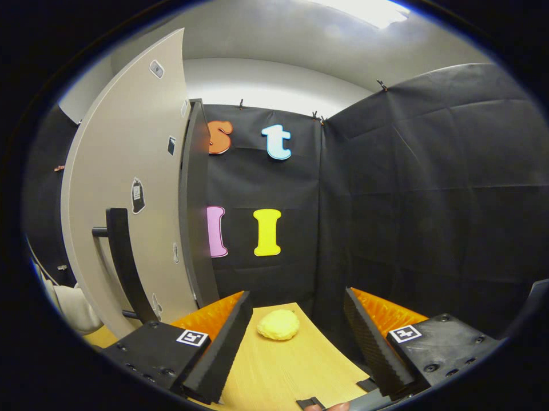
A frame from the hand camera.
the surface at (297, 206) to the surface at (208, 200) straight line: 429 mm
the surface at (184, 105) depth value: 301 mm
more distant: the surface at (362, 148) or the surface at (208, 200): the surface at (208, 200)
the surface at (297, 206) depth: 909 mm
measured depth of the surface at (213, 111): 814 mm
nearest pick (the surface at (265, 73), the surface at (273, 277)): the surface at (273, 277)
d(the surface at (362, 148), the surface at (213, 111)): 764 mm
